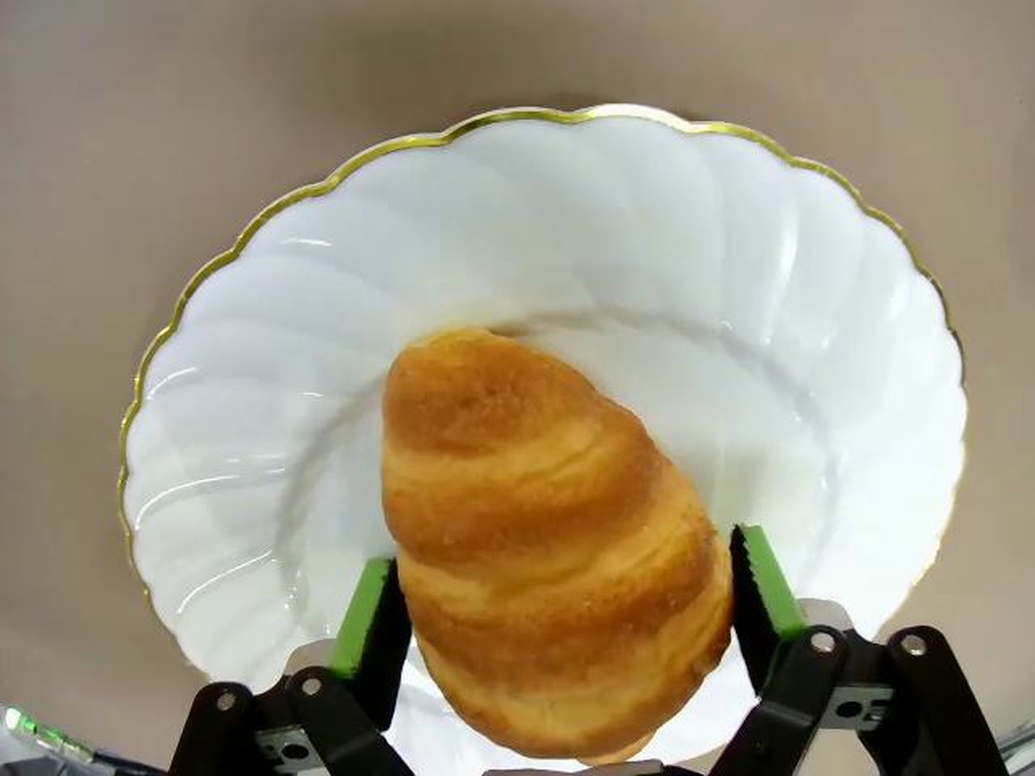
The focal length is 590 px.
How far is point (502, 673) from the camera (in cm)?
9.8
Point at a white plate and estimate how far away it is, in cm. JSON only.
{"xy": [809, 324], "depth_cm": 10.8}
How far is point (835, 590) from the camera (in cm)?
15.2
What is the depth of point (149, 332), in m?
0.11
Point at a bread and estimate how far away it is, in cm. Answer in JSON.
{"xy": [549, 603], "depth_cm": 9.4}
